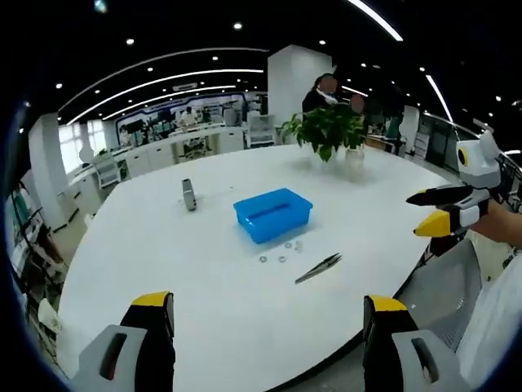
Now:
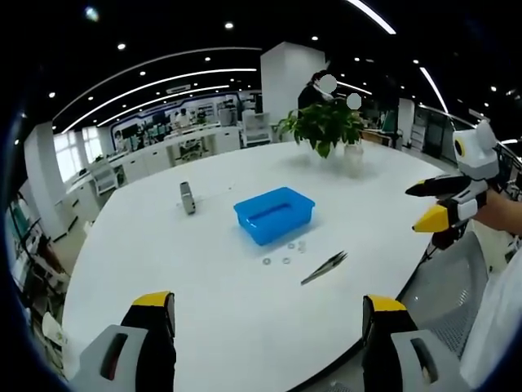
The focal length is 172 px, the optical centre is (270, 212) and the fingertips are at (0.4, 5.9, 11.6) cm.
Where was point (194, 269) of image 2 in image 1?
[193, 265]
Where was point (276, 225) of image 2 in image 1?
[274, 225]
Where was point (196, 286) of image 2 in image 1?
[194, 282]
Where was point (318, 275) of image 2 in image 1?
[313, 274]
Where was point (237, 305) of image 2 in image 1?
[234, 301]
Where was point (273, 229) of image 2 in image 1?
[271, 228]
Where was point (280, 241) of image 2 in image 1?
[278, 240]
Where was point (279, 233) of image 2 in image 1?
[277, 232]
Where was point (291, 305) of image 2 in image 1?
[286, 303]
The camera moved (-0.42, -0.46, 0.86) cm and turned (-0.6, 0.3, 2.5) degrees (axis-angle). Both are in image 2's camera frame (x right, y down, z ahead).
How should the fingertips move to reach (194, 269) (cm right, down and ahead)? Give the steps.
Match in image 1: (193, 265)
Lens distortion: too large to triangulate
Depth by eye ≈ 31.4 cm
Right of the camera ≈ -15.5 cm
Down from the camera ≈ 11.8 cm
Offset = (right, down, depth) - fingertips = (-15.5, 11.8, 31.4) - (0.4, 5.9, 11.6) = (-15.9, 5.9, 19.8) cm
Would the fingertips close on that exact spot? no
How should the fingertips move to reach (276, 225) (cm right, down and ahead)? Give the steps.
Match in image 1: (274, 225)
Lens distortion: small
With the camera's turn undone = (274, 225) rotated by (0.6, -0.3, -2.5) degrees = (274, 223)
Disparity in x = 274 - 276 = -2 px, too small to triangulate
Depth by eye ≈ 36.0 cm
Right of the camera ≈ 1.4 cm
Down from the camera ≈ 2.9 cm
Offset = (right, down, depth) - fingertips = (1.4, 2.9, 36.0) - (0.4, 5.9, 11.6) = (1.0, -3.0, 24.4) cm
Would the fingertips close on that exact spot? no
